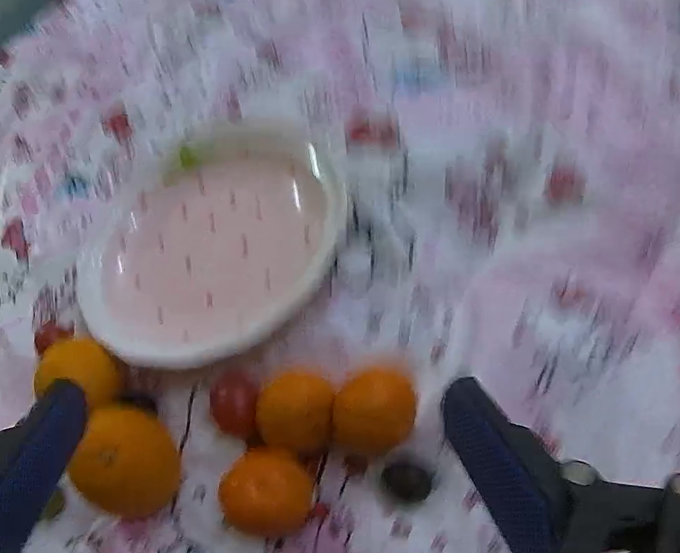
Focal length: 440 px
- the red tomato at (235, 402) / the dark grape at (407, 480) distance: 95 mm.
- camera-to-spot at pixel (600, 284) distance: 215 mm.
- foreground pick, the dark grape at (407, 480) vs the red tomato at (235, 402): The dark grape.
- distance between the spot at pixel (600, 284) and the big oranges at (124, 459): 267 mm.
